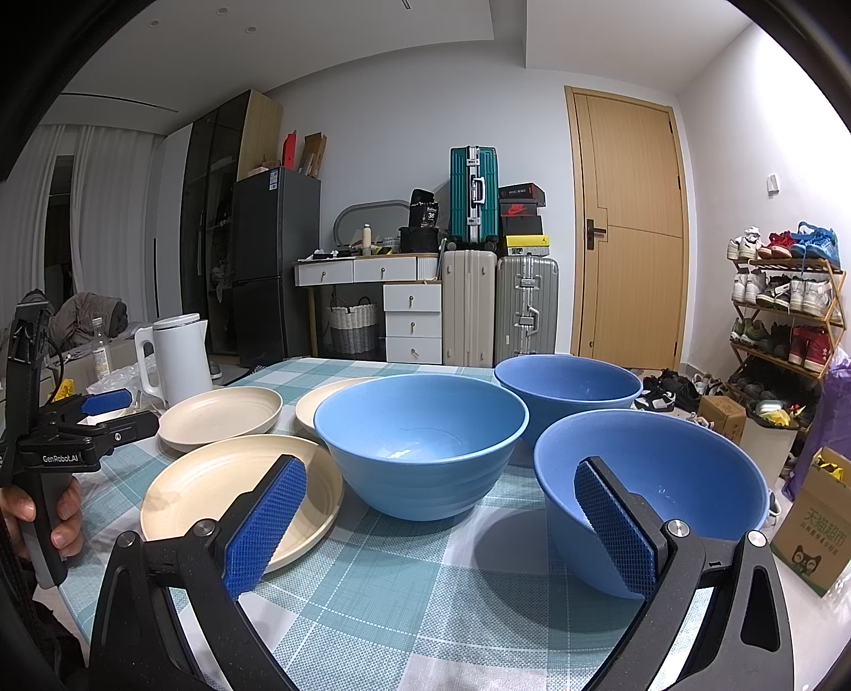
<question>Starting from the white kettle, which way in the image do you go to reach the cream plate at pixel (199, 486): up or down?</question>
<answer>down</answer>
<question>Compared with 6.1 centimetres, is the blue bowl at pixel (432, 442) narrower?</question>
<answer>no</answer>
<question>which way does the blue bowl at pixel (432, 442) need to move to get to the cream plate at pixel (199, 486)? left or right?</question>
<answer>left</answer>
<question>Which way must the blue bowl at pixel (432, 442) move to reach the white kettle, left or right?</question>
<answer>left</answer>
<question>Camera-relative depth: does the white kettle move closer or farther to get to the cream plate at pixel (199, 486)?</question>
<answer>closer</answer>
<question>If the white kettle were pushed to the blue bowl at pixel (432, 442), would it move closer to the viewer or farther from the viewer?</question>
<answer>closer</answer>
